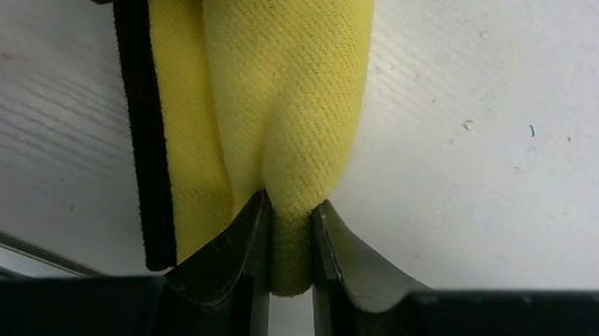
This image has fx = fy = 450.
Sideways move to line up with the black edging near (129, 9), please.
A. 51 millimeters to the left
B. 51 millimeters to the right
A. 51 millimeters to the left

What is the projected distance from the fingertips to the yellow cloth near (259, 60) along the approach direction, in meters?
0.016 meters.

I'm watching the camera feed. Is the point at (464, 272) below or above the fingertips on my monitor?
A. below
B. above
A. below

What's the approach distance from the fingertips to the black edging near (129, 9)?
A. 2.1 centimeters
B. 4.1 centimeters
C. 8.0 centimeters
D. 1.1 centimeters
B. 4.1 centimeters

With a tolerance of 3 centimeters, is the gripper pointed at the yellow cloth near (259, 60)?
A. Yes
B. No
B. No

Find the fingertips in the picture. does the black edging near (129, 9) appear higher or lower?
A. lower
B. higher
B. higher

